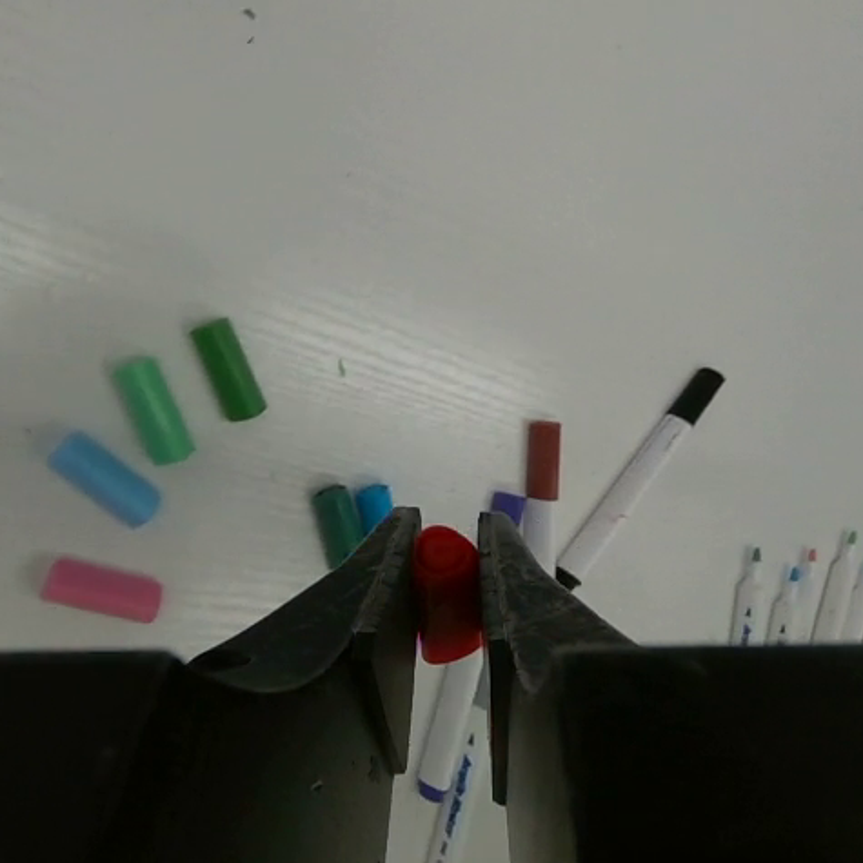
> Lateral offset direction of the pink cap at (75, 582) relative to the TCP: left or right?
The answer is left.
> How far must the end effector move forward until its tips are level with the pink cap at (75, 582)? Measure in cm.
About 1.4 cm.
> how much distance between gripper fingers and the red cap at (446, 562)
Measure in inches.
That's about 1.0 in.
